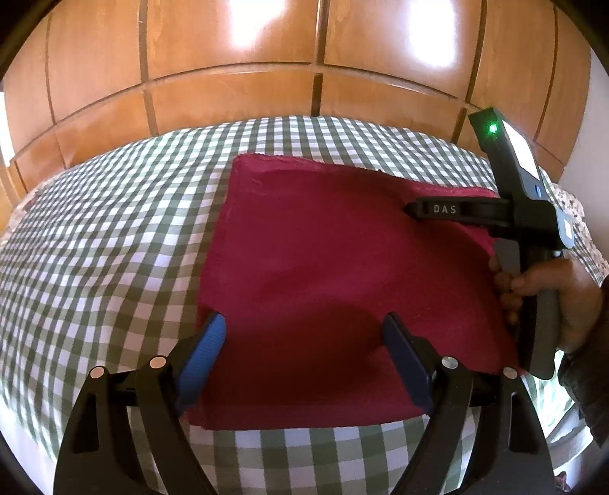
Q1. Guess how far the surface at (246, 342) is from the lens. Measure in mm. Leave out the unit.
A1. 119

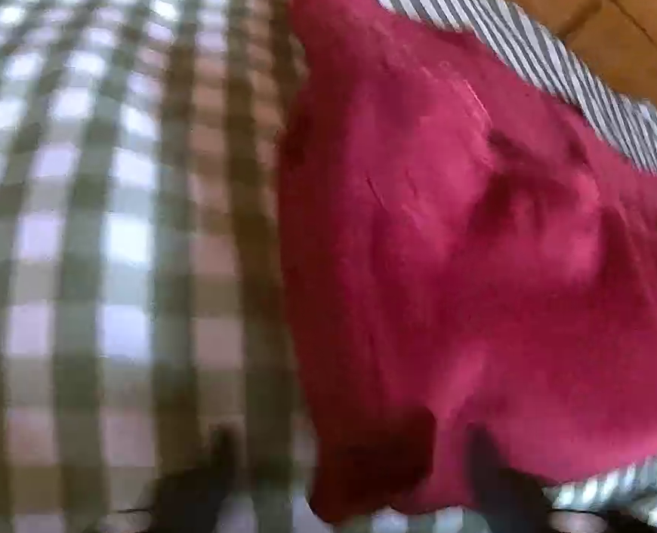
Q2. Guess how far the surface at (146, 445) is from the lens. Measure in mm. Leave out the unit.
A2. 116

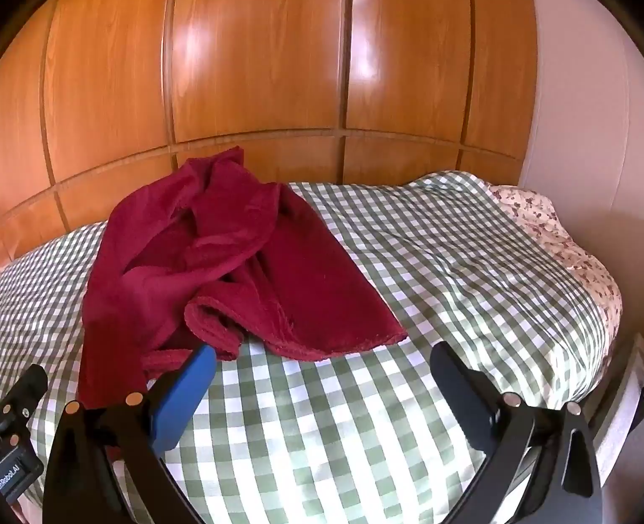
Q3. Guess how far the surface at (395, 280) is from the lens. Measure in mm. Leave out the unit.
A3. 338

